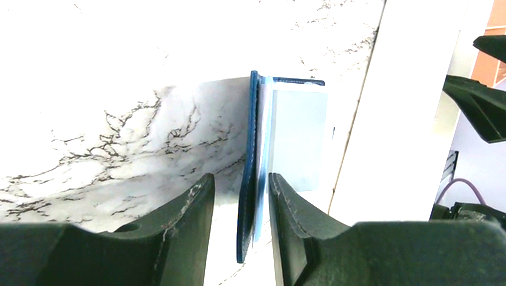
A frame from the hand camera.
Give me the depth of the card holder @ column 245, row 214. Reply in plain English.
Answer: The depth is 0.137 m.
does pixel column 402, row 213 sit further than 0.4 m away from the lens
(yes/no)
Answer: no
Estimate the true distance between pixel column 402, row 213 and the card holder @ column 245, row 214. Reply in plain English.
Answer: Close to 0.186 m.
